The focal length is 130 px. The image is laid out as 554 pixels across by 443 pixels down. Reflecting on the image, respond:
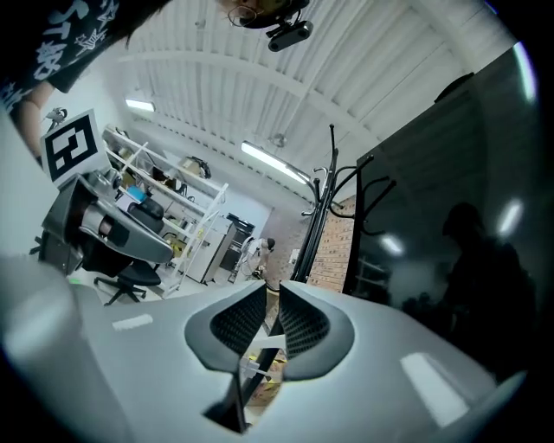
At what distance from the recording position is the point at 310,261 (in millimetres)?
372

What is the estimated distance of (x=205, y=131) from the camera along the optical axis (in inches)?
81.21

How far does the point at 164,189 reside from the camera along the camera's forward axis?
1.557m

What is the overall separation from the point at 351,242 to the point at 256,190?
2090 millimetres

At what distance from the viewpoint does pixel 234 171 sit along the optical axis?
8.214 feet

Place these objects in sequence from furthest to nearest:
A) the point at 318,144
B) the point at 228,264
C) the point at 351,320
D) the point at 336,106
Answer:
1. the point at 228,264
2. the point at 318,144
3. the point at 336,106
4. the point at 351,320

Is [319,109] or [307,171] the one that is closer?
[319,109]

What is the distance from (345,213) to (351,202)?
0.162m

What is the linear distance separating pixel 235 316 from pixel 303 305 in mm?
43

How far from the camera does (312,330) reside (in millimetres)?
64

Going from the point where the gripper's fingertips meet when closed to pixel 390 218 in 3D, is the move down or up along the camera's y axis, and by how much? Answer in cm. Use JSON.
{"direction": "up", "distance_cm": 5.0}

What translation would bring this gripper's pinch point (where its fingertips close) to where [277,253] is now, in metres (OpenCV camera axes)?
(0.075, 0.845, 3.017)

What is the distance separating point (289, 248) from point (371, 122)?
248.9 centimetres

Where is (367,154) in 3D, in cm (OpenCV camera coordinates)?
(39.9, -27.1, 45.9)

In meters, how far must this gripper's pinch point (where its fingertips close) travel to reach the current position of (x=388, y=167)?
0.495

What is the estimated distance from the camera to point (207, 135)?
82.74 inches

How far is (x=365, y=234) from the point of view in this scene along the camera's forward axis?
1.113ft

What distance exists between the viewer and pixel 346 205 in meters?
1.669

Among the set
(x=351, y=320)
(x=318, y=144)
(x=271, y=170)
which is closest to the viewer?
(x=351, y=320)

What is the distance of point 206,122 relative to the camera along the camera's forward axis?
187.9 cm

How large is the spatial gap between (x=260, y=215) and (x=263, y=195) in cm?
100.8

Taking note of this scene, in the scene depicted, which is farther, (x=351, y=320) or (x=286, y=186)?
(x=286, y=186)

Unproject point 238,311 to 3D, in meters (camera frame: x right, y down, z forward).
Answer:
(-0.022, 0.058, 0.069)

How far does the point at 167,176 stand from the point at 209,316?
2435mm

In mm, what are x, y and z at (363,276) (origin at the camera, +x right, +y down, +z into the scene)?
(234, 155, 285)

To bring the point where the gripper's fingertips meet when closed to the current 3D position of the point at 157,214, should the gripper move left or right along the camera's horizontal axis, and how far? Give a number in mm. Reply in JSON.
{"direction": "left", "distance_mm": 1314}

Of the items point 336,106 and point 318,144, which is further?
point 318,144
